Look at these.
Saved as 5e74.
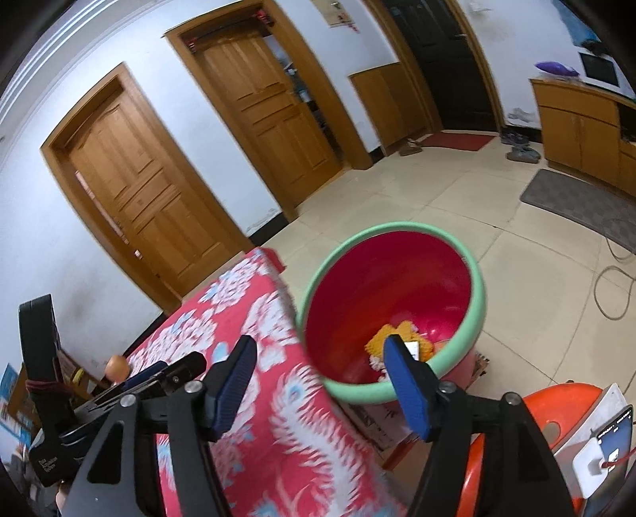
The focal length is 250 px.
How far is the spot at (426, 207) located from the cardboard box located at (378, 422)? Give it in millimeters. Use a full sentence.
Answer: A string stretched from the spot at (426, 207) to the cardboard box located at (378, 422) would measure 1207 mm.
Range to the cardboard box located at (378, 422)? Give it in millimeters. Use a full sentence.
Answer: The distance between the lens and the cardboard box located at (378, 422) is 388 mm.
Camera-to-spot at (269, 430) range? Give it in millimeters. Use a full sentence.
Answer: The spot at (269, 430) has a depth from the camera of 194 mm.
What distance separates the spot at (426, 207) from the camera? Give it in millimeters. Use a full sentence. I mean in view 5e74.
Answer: The spot at (426, 207) is at a depth of 1261 mm.
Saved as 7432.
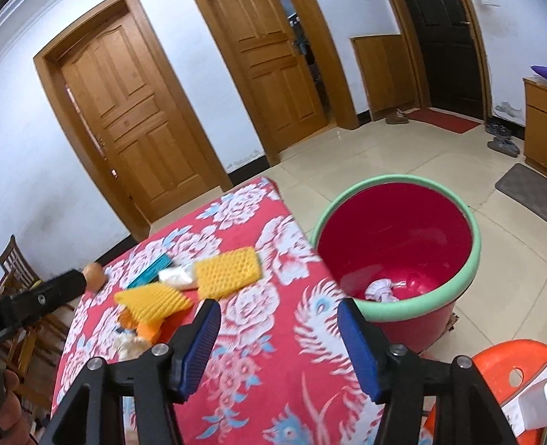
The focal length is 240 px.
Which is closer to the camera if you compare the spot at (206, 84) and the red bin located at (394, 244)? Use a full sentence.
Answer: For the spot at (206, 84) versus the red bin located at (394, 244), closer to the camera is the red bin located at (394, 244).
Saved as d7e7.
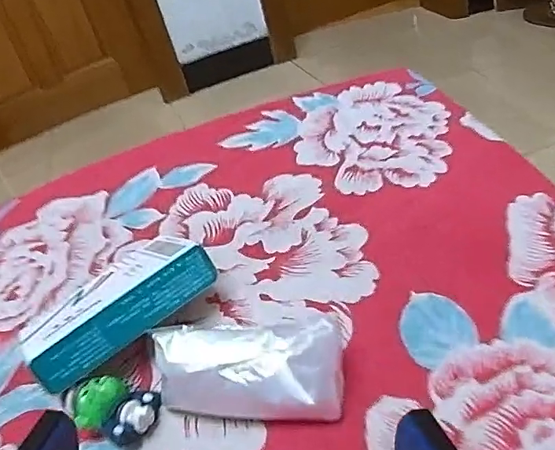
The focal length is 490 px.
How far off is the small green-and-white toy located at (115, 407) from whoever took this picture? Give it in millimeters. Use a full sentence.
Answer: The camera is separated from the small green-and-white toy located at (115, 407) by 171 mm.
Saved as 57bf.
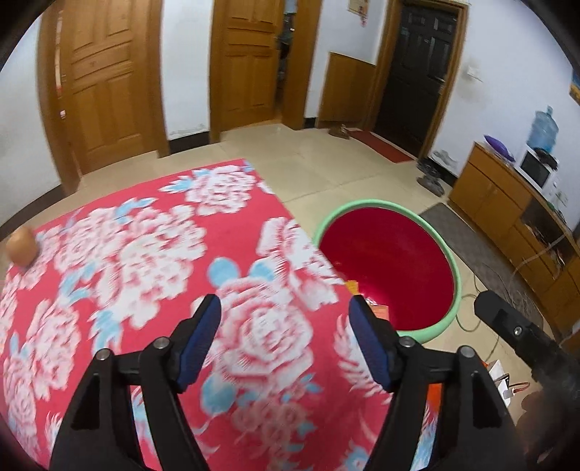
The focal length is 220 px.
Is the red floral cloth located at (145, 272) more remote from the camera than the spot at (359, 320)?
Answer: yes
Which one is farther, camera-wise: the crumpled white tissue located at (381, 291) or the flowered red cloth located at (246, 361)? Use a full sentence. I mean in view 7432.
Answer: Out of the crumpled white tissue located at (381, 291) and the flowered red cloth located at (246, 361), the one further from the camera is the crumpled white tissue.
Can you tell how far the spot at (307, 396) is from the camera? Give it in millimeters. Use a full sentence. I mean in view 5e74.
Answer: Seen from the camera, the spot at (307, 396) lies at a depth of 206 mm.
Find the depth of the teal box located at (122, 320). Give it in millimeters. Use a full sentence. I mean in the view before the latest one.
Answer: The depth of the teal box located at (122, 320) is 184 mm.
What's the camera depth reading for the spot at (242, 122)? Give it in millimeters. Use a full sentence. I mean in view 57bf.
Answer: The estimated depth of the spot at (242, 122) from the camera is 2019 mm.
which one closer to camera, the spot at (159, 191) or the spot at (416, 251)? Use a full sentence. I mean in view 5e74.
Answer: Of the spot at (159, 191) and the spot at (416, 251), the shallower in depth is the spot at (416, 251).
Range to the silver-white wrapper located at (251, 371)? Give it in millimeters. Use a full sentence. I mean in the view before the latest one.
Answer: The silver-white wrapper located at (251, 371) is at a depth of 161 mm.
